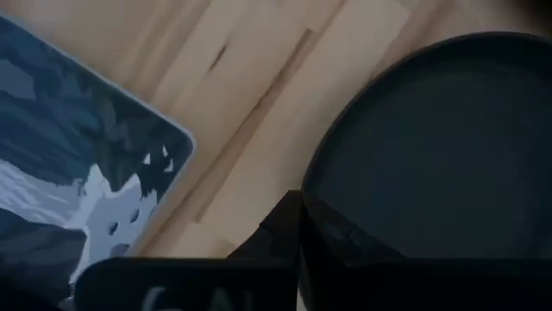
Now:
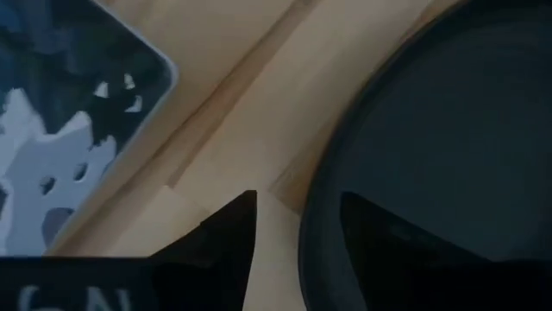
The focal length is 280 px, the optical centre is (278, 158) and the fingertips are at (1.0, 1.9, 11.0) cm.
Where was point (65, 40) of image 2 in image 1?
[124, 130]
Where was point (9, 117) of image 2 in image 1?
[89, 183]
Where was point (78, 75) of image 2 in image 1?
[132, 151]
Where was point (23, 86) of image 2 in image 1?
[97, 162]
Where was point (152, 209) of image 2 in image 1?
[185, 240]
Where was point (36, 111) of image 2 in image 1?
[105, 177]
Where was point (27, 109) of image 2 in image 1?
[100, 176]
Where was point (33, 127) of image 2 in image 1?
[103, 188]
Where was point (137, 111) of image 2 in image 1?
[171, 171]
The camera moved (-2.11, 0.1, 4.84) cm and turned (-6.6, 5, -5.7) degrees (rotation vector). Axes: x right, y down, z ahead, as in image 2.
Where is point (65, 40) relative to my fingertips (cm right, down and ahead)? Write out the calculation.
Match in image 1: (124, 130)
Lens distortion: small
Without the rotation = (124, 130) rotated by (6.6, -5, 5.7) degrees = (92, 77)
Shift in y = 77 − 40 = 37 px
Pixels from centre = 77 − 158 = -81 px
Depth = (focal length × move down − pixels from centre × move ahead) ÷ shift = (280 × 0.1 − (-81) × 4.84) ÷ 37 = (28 − (-392.04)) ÷ 37 = 420.04 ÷ 37 = 11.4 cm
Right of the camera ≈ -8.8 cm
Down from the camera ≈ -4.9 cm
From the fingertips = (right, down, depth) − fingertips = (-8.8, -4.9, 11.4) − (1.0, 1.9, 11.0) = (-9.8, -6.8, 0.4) cm
Between the fingers? no
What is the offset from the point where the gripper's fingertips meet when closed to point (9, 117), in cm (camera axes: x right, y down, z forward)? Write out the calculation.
Match in image 1: (89, 183)
Lens distortion: small
Without the rotation = (89, 183) rotated by (6.6, -5, 5.7) degrees = (51, 130)
Shift in x = 51 − 9 = 42 px
Pixels from centre = 51 − 278 = -227 px
Depth = (focal length × move right − pixels from centre × move ahead) ÷ shift = (280 × (-2.11) − (-227) × 4.84) ÷ 42 = (-590.8 − (-1098.68)) ÷ 42 = 507.88 ÷ 42 = 12.1 cm
Right of the camera = (x − centre x) × depth ÷ focal length = (9 − 278) × 12.1 ÷ 280 = -11.6 cm
Down from the camera = (y − centre y) × depth ÷ focal length = (117 − 158) × 12.1 ÷ 280 = -1.8 cm
From the fingertips = (right, down, depth) − fingertips = (-11.6, -1.8, 12.1) − (1.0, 1.9, 11.0) = (-12.6, -3.7, 1.1) cm
Between the fingers? no
